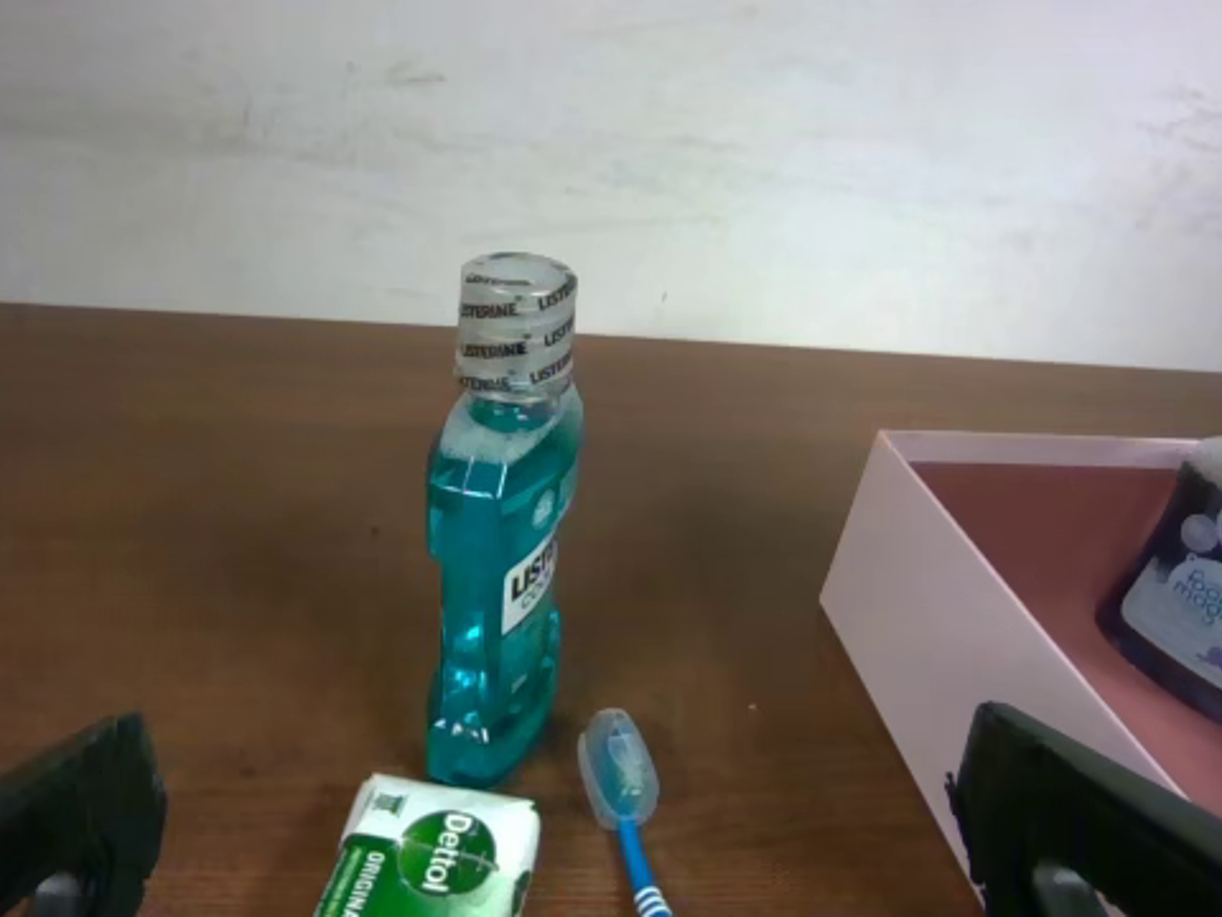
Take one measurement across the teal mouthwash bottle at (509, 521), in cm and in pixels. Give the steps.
Actual size ≈ 4.0 cm
Opposite edges: (426, 513), (558, 526)
Size in the image = √((558 − 426)² + (526 − 513)²) = 133 px
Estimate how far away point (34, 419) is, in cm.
45.9
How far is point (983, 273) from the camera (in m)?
0.630
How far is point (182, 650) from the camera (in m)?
0.324
